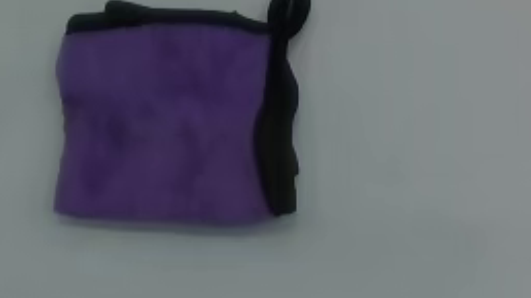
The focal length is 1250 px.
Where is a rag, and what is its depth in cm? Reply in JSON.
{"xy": [165, 120], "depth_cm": 58.3}
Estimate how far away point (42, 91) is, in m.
0.611
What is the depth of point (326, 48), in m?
0.609
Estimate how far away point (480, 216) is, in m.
0.552
